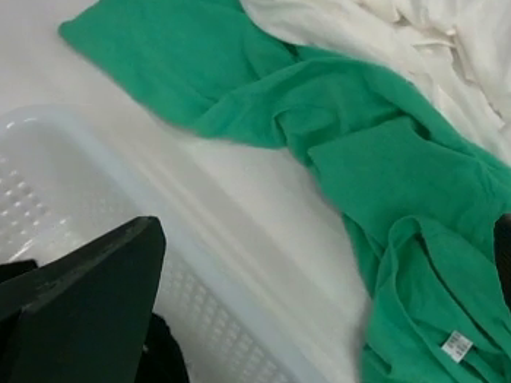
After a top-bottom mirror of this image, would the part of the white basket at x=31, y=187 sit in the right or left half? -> Left
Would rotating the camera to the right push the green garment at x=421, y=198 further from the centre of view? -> No
